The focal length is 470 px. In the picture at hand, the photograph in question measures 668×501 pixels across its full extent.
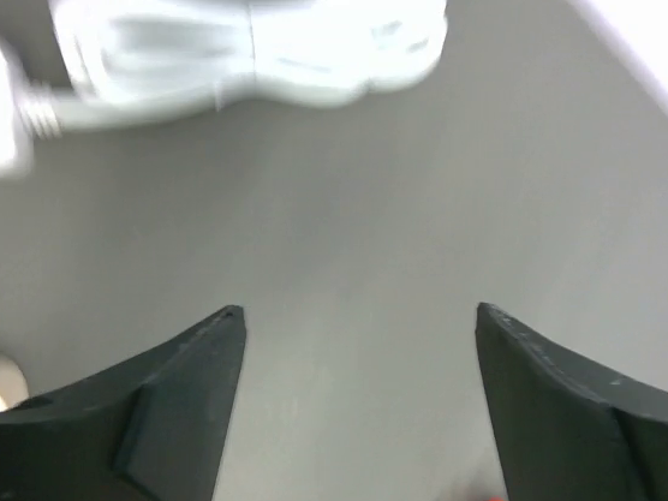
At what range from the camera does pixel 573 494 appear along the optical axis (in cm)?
7.8

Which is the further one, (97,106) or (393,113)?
(393,113)

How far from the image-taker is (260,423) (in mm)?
259

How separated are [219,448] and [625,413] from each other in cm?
10.0

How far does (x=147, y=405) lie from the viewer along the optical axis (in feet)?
0.28

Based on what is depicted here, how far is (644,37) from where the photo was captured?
1.051ft

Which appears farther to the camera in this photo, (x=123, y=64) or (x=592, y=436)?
(x=123, y=64)

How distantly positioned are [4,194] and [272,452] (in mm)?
183

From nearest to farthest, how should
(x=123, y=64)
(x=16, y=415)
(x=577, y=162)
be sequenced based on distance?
(x=16, y=415), (x=123, y=64), (x=577, y=162)

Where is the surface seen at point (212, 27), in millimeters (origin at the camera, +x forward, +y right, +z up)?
(210, -54, 99)

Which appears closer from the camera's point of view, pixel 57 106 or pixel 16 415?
pixel 16 415

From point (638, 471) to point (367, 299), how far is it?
0.22 metres

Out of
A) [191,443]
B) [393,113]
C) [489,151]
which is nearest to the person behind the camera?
[191,443]

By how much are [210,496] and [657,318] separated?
1.289 feet

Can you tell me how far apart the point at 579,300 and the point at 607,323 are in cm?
3.8

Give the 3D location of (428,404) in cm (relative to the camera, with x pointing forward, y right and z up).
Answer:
(29.8, 6.1, -9.9)

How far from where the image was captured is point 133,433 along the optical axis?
0.08 metres

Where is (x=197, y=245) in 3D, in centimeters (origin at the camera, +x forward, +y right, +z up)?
(23.6, -6.7, 0.2)

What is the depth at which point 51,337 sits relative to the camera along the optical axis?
0.715 feet

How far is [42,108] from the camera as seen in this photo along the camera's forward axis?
0.673 ft

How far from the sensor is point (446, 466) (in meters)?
0.31

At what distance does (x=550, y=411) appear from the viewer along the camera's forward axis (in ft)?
0.29

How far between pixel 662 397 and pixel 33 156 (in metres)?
0.24
